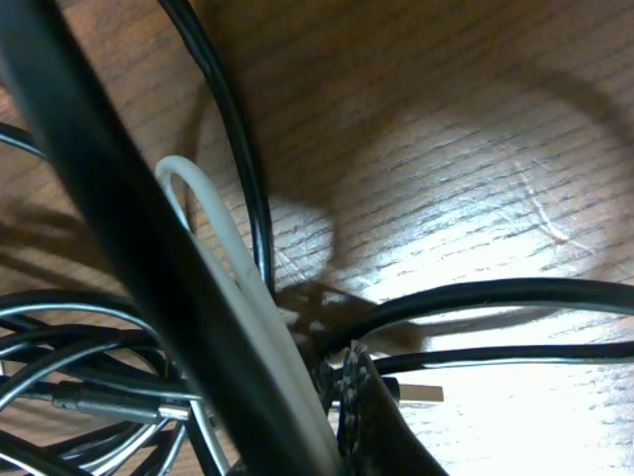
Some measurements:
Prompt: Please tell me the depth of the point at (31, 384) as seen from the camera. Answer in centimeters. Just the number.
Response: 11.4

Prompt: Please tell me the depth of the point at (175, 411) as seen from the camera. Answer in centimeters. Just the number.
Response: 12.1

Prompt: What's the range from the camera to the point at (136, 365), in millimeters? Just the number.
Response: 131

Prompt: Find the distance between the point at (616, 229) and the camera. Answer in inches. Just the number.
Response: 3.8

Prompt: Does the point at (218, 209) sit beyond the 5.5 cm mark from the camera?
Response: yes

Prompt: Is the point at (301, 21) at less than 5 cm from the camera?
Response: no

